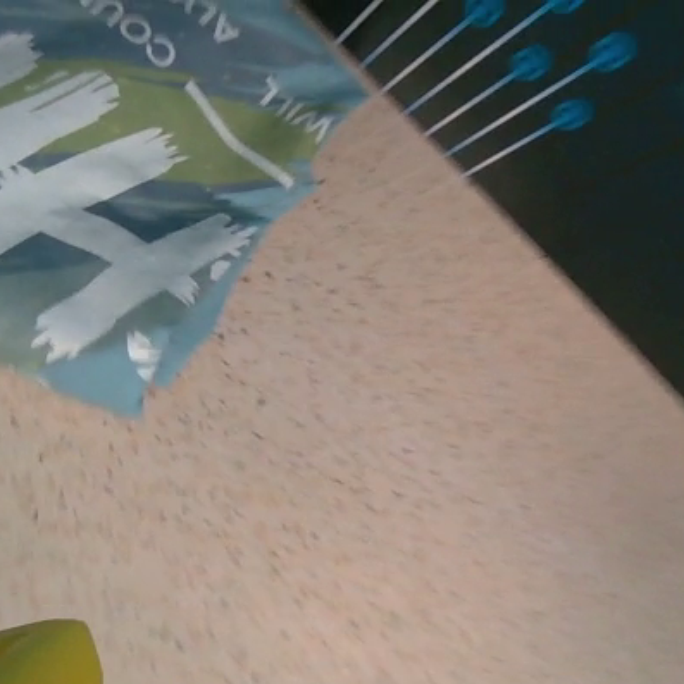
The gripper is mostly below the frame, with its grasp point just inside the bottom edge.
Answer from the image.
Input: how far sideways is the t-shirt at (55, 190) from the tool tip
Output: Left by 5.6 inches.
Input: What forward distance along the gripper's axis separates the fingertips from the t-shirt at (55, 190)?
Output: 7.7 inches.
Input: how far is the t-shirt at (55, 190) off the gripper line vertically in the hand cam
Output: Up by 1.3 inches.
